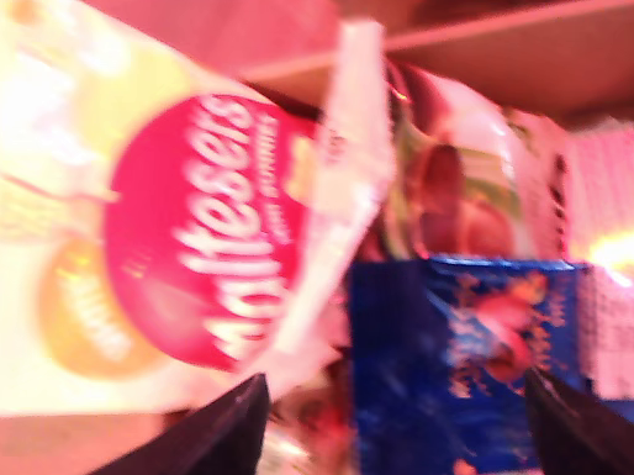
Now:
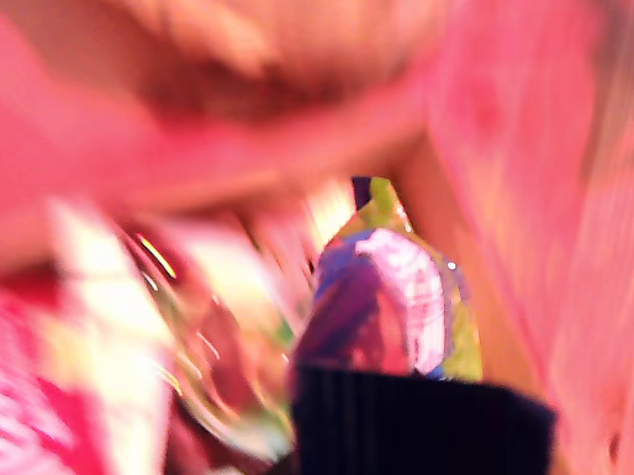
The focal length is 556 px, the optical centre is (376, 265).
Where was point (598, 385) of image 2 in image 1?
out of view
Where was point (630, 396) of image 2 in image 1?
out of view
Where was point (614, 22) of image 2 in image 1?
out of view
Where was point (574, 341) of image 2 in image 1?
out of view
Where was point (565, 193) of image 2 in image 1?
out of view
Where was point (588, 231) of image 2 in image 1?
out of view
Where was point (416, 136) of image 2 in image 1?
out of view
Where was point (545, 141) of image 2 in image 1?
out of view
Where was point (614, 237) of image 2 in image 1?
out of view
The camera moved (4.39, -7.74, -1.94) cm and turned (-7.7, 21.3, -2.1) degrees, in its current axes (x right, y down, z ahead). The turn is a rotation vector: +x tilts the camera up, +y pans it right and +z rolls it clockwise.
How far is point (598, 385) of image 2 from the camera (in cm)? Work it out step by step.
Same point in image 1: out of view, so can't triangulate
Depth by eye ≈ 28.4 cm
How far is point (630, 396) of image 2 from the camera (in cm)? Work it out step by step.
Same point in image 1: out of view, so can't triangulate
Depth by eye ≈ 28.6 cm
